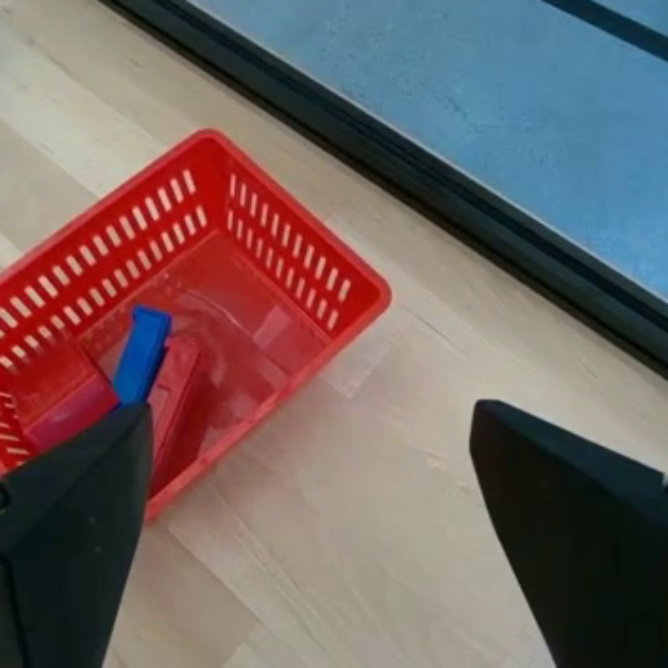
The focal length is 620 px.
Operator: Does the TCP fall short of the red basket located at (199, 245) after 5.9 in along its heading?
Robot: yes
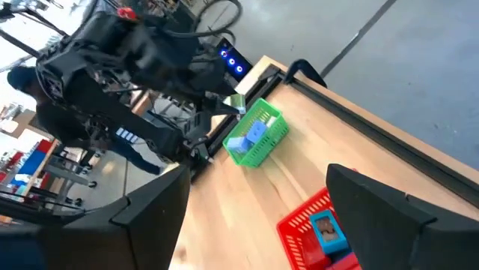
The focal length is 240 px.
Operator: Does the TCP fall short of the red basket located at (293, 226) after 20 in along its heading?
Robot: no
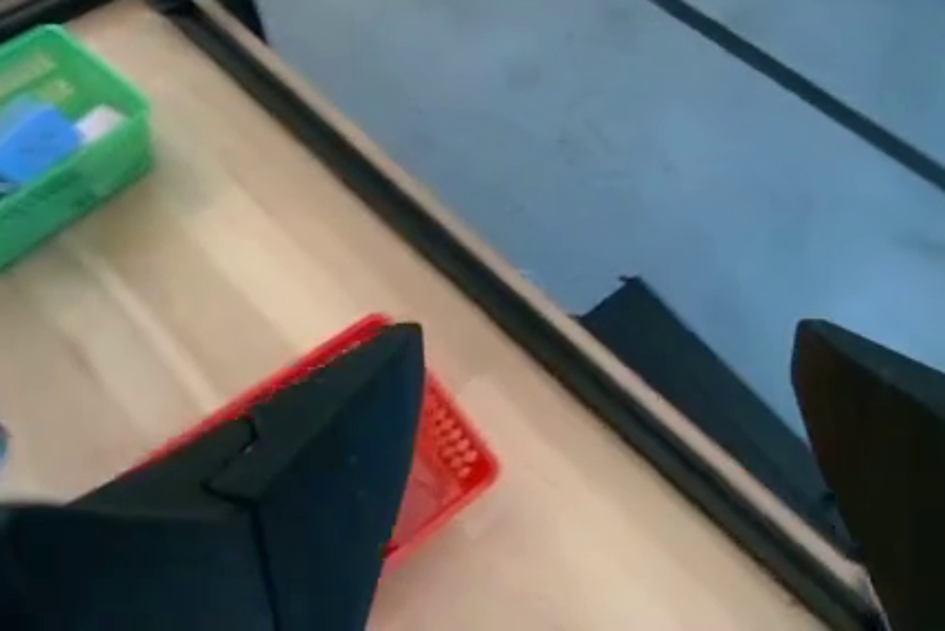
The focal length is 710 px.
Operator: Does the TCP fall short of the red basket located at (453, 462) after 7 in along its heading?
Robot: yes
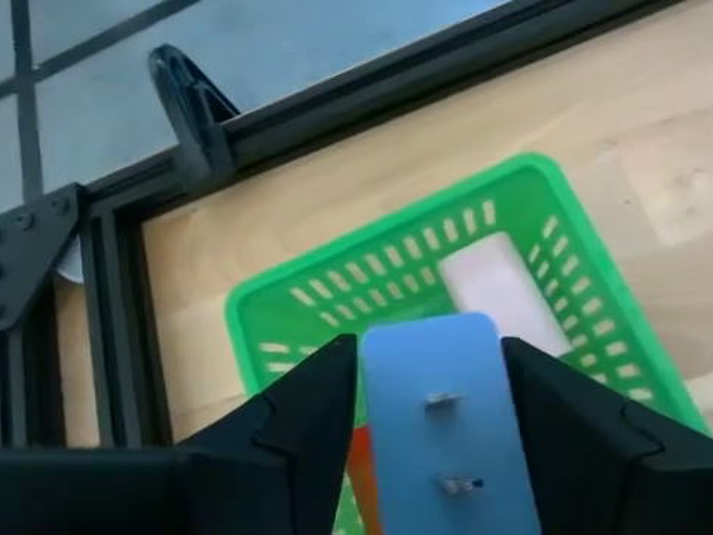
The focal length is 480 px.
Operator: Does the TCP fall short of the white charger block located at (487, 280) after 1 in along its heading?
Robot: yes
